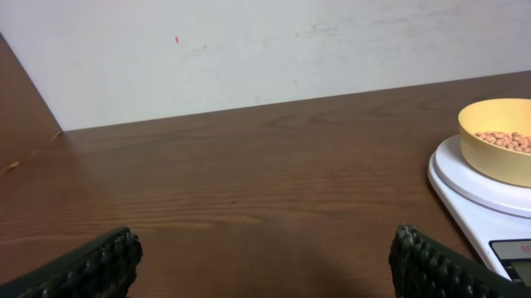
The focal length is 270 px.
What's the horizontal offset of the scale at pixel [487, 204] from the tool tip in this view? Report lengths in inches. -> Estimate: 8.3 in to the right.
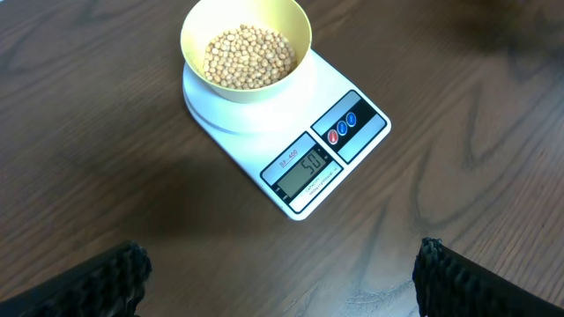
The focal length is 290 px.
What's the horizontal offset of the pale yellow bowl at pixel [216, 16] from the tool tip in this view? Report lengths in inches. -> Estimate: 2.7 in to the left.
